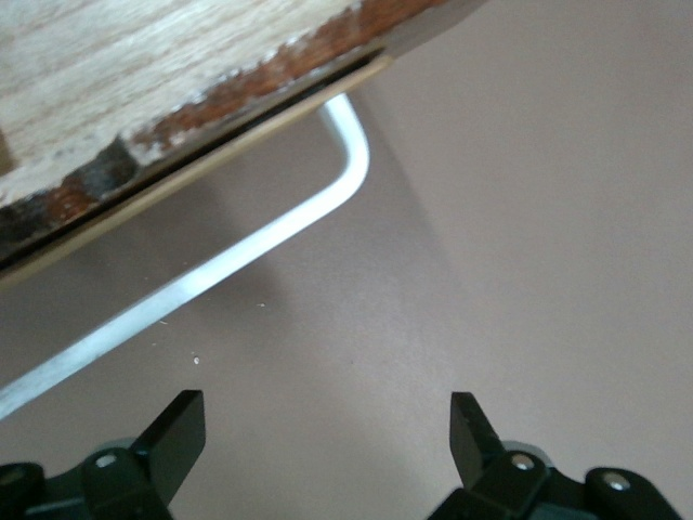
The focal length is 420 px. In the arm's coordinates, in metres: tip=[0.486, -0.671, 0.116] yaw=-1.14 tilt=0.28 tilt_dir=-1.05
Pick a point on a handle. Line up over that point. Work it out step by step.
Handle: at (217, 277)
Where the gripper would land: (283, 344)
Offset right in the picture ≈ -0.043 m
Offset up in the picture ≈ 0.048 m
Picture right, in the arm's axes = (cos(yaw), sin(yaw)) = (cos(-1.14), sin(-1.14)) = (0.418, -0.909)
Picture up, in the arm's axes = (-sin(yaw), cos(yaw)) = (0.909, 0.418)
Move = offset right × picture right + offset up × picture up = -0.043 × (0.418, -0.909) + 0.048 × (0.909, 0.418) = (0.026, 0.059) m
Goal = tip + move = (0.486, -0.671) + (0.026, 0.059) = (0.512, -0.612) m
Length of the move = √(0.026² + 0.059²) = 0.064 m
Already lined up (within 0.02 m)? 0.064 ≥ 0.02, so no
